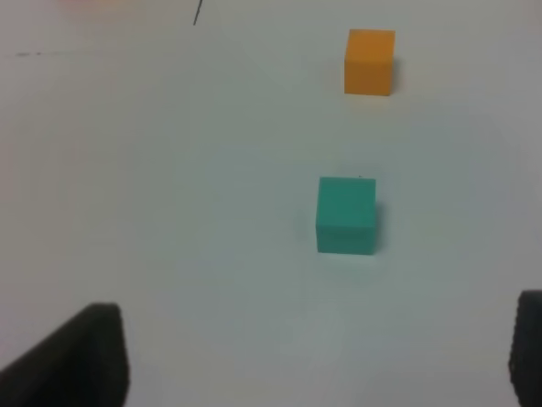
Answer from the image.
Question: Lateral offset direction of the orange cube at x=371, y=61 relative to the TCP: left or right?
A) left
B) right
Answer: B

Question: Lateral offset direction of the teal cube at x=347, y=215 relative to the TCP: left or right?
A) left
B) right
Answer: B

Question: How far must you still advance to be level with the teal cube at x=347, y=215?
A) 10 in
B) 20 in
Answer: A

